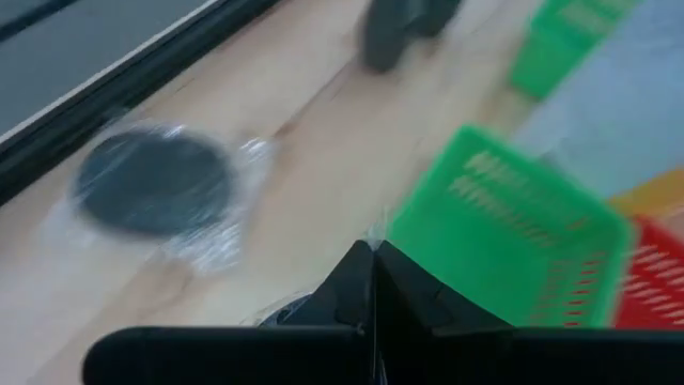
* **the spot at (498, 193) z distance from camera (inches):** 9.2
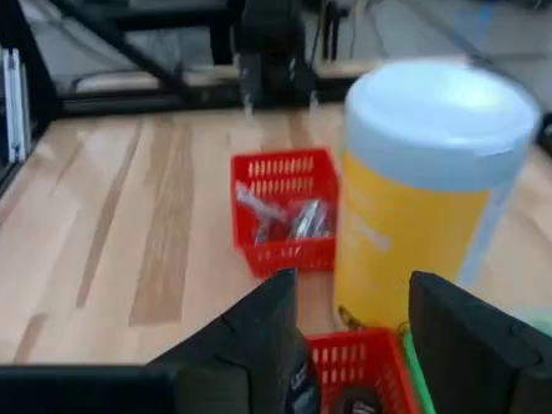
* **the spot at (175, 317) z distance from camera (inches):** 14.7
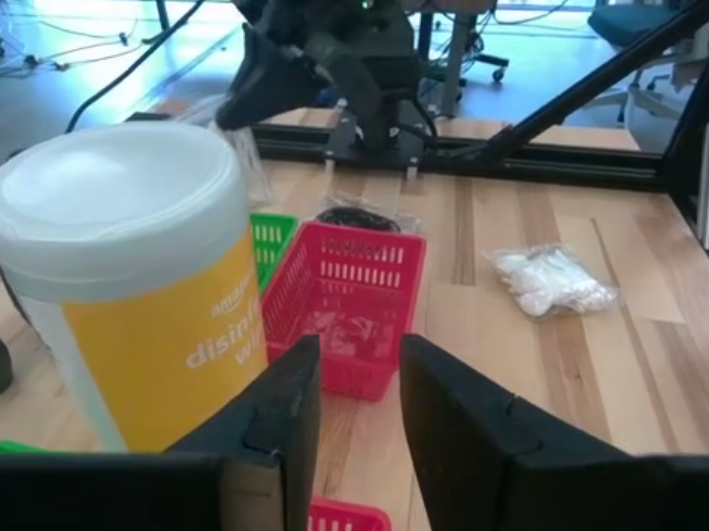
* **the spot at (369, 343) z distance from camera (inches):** 16.3
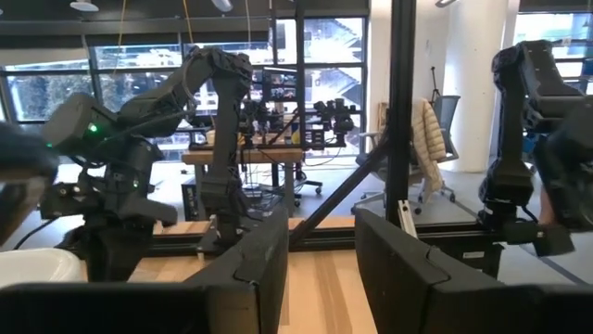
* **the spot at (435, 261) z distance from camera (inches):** 2.6
